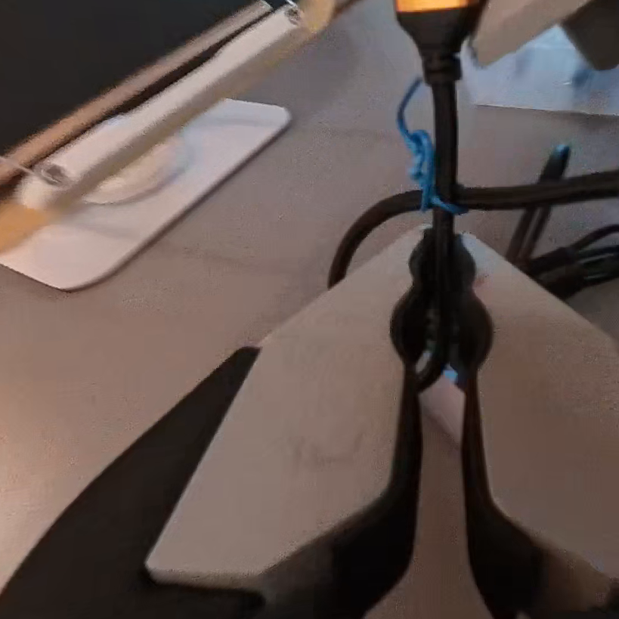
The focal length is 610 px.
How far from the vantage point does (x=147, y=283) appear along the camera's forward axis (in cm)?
42.0

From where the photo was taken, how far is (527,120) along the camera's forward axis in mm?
405

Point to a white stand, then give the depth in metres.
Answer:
[94,226], 0.487 metres

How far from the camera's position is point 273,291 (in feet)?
1.218

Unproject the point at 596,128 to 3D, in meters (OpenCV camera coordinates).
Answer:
(0.192, -0.122, 0.372)

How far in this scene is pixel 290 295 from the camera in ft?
1.190

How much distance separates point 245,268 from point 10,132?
0.449 ft

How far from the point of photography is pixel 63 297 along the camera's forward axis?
1.444ft

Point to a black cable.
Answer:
(445, 131)

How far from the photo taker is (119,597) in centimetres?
6.9

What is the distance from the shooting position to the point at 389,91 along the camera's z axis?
500mm

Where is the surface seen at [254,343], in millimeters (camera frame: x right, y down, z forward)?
(-26, 18, 346)

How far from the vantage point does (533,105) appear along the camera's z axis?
40.9cm
